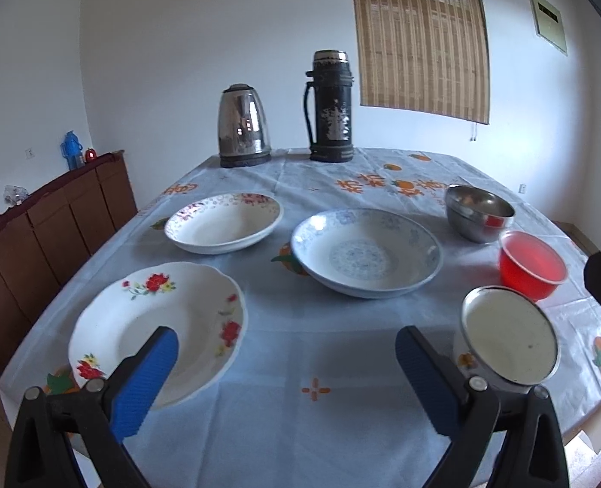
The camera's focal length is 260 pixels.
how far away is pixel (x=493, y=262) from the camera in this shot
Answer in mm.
~299 mm
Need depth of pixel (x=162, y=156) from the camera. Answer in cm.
~202.9 cm
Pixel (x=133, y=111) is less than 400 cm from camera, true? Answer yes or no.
yes
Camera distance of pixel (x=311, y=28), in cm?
~144.8 cm
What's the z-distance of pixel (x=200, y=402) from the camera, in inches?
~6.4 in
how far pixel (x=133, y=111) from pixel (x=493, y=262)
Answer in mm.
~2613 mm
